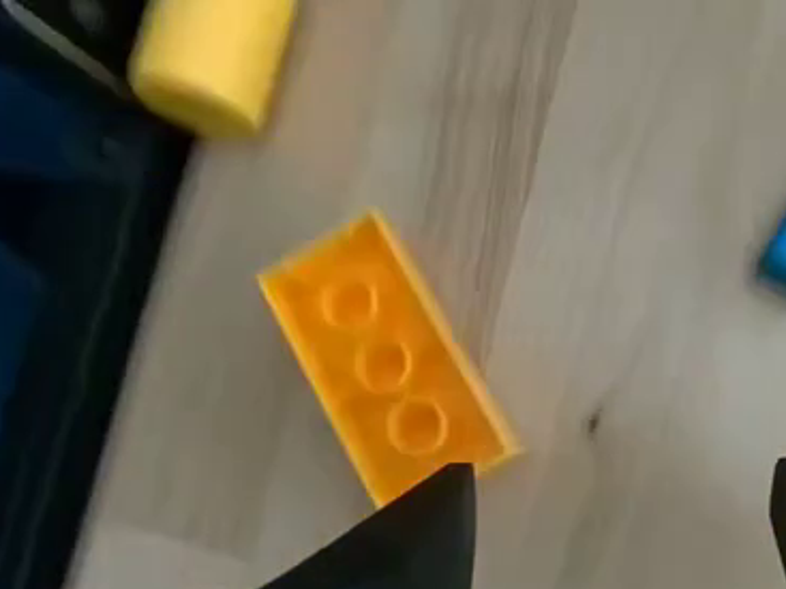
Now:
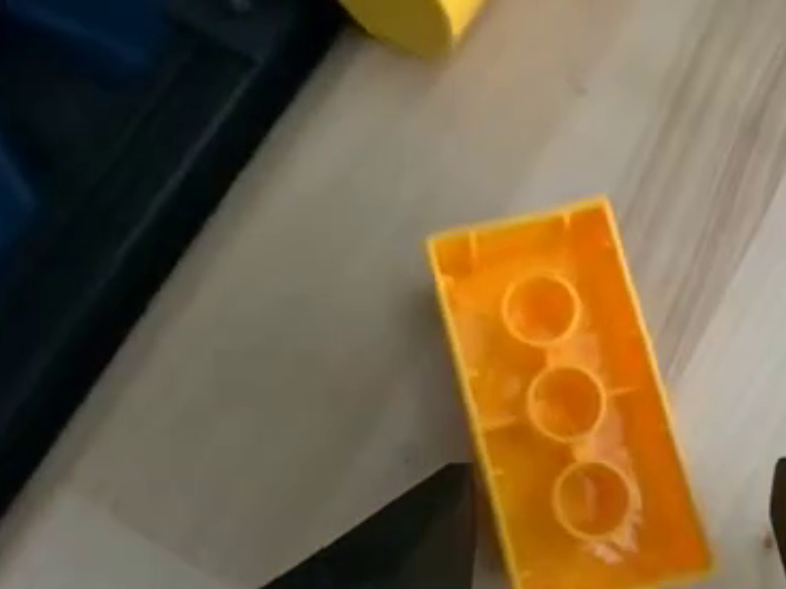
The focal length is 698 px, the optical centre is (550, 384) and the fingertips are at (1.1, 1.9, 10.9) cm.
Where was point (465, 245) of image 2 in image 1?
[287, 276]
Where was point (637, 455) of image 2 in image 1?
[441, 387]
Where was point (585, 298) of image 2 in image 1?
[379, 289]
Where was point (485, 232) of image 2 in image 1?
[296, 263]
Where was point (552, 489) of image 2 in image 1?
[387, 427]
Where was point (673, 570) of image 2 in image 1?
[481, 458]
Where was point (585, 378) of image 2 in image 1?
[392, 345]
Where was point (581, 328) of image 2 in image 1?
[383, 311]
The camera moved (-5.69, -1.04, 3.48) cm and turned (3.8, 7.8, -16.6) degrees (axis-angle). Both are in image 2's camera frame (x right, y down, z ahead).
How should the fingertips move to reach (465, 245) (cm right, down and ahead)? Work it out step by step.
Match in image 1: (287, 276)
Lens distortion: small
Corrected for the turn = (287, 276) rotated by (-3.8, -7.8, 16.6) degrees = (216, 230)
Parallax in x = 216 - 465 = -249 px
Pixels from centre = 216 - 550 = -334 px
Depth = (focal length × move right - pixels from centre × move ahead) / parallax = (698 × (-5.69) - (-334) × 3.48) / (-249) = (-3971.62 - (-1162.32)) / (-249) = -2809.3 / (-249) = 11.3 cm
Right of the camera = (x - centre x) × depth / focal length = (465 - 550) × 11.3 / 698 = -1.4 cm
Down from the camera = (y - centre y) × depth / focal length = (245 - 384) × 11.3 / 698 = -2.3 cm
From the fingertips = (right, down, depth) - fingertips = (-1.4, -2.3, 11.3) - (1.1, 1.9, 10.9) = (-2.5, -4.2, 0.4) cm
If I closed now, would that point be between the fingertips? no
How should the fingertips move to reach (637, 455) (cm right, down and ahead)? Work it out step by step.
Match in image 1: (441, 387)
Lens distortion: small
Corrected for the turn = (441, 387) rotated by (-3.8, -7.8, 16.6) degrees = (339, 387)
Parallax in x = 339 - 637 = -298 px
Pixels from centre = 339 - 550 = -211 px
Depth = (focal length × move right - pixels from centre × move ahead) / parallax = (698 × (-5.69) - (-211) × 3.48) / (-298) = (-3971.62 - (-734.28)) / (-298) = -3237.34 / (-298) = 10.9 cm
Right of the camera = (x - centre x) × depth / focal length = (637 - 550) × 10.9 / 698 = 1.4 cm
Down from the camera = (y - centre y) × depth / focal length = (455 - 384) × 10.9 / 698 = 1.1 cm
From the fingertips = (right, down, depth) - fingertips = (1.4, 1.1, 10.9) - (1.1, 1.9, 10.9) = (0.3, -0.8, 0.0) cm
If I closed now, would that point be between the fingertips? yes
